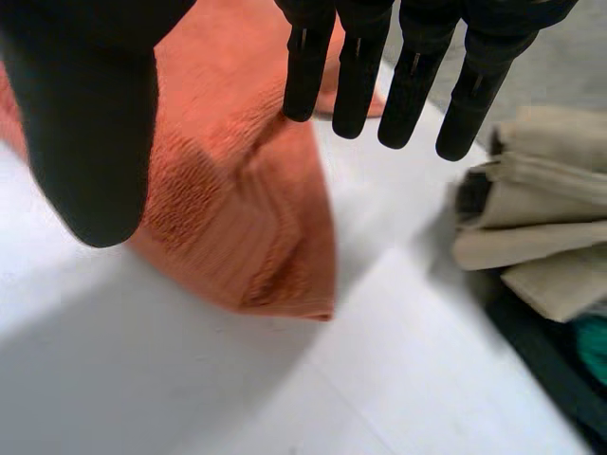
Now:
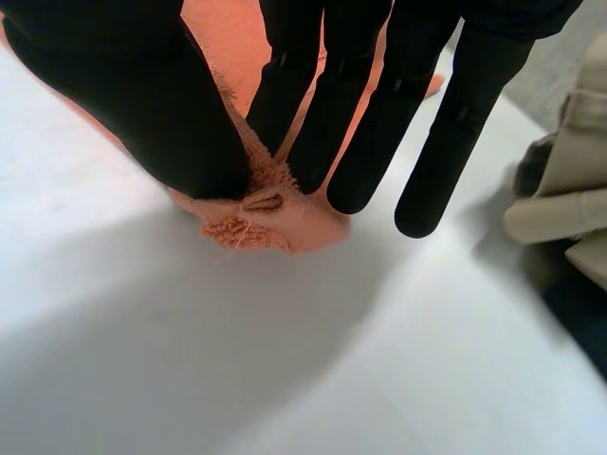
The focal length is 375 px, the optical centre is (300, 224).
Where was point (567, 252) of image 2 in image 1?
[502, 276]
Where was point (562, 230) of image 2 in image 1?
[501, 262]
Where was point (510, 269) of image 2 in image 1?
[457, 285]
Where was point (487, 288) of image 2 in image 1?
[442, 309]
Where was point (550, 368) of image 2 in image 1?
[494, 374]
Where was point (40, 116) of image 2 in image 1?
[26, 195]
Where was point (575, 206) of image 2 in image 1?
[510, 242]
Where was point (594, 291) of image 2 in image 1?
[524, 303]
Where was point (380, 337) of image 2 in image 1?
[362, 373]
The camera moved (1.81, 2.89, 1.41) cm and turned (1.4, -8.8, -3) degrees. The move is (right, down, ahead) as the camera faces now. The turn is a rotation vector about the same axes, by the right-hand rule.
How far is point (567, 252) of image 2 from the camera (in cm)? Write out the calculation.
In image 1: (502, 276)
Lens distortion: small
Corrected for the turn = (502, 276) rotated by (-1.4, 8.8, 3) degrees = (581, 305)
Parallax in y = 305 − 252 = 53 px
Pixels from centre = 305 − 224 = 81 px
Depth = (focal length × move down − pixels from centre × move ahead) ÷ parallax = (375 × 2.89 − 81 × 1.41) ÷ 53 = (1083.75 − 114.21) ÷ 53 = 969.54 ÷ 53 = 18.3 cm
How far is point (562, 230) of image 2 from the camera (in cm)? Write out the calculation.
In image 1: (501, 262)
Lens distortion: small
Corrected for the turn = (501, 262) rotated by (-1.4, 8.8, 3) degrees = (580, 289)
Parallax in y = 289 − 230 = 59 px
Pixels from centre = 289 − 224 = 65 px
Depth = (focal length × move down − pixels from centre × move ahead) ÷ parallax = (375 × 2.89 − 65 × 1.41) ÷ 59 = (1083.75 − 91.65) ÷ 59 = 992.1 ÷ 59 = 16.8 cm
